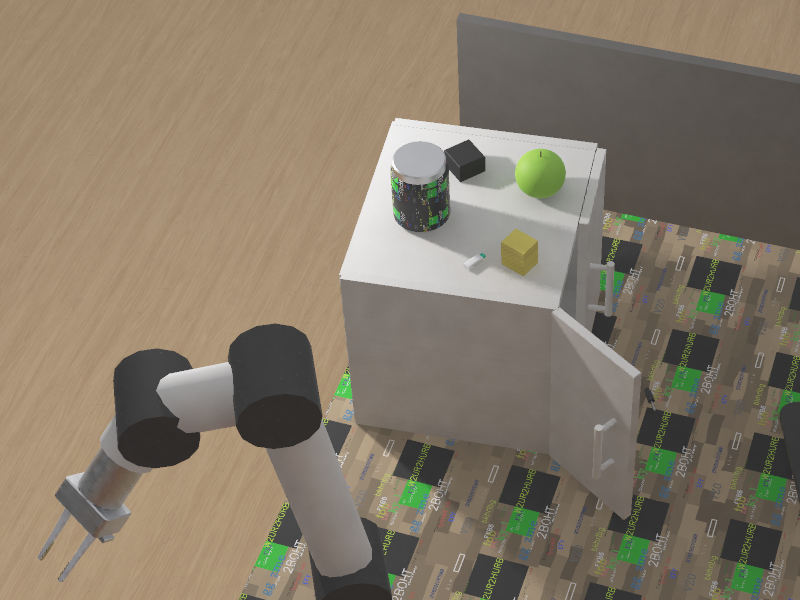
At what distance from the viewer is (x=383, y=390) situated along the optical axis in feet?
8.865

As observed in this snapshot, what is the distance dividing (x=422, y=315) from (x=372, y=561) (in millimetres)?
376

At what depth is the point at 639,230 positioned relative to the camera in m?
3.014

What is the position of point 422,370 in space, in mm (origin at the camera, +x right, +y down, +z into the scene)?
(32, 100, 2646)

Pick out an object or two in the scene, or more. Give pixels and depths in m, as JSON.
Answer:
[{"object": "block", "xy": [519, 252], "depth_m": 2.498}]

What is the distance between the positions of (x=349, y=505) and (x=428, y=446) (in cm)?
49.5

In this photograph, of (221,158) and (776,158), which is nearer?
(776,158)

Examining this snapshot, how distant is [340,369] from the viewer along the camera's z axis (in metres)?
3.914

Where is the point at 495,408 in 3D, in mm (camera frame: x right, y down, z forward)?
(137, 155, 2672)

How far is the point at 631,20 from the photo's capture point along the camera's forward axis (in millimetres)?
4620

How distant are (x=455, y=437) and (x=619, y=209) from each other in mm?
700

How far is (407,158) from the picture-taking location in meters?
2.536

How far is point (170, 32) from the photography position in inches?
184.04

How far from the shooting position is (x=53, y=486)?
3.746m

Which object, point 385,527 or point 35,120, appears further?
point 35,120

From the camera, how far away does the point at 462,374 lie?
2632 mm

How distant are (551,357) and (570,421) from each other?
0.111 meters

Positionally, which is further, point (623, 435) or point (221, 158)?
point (221, 158)
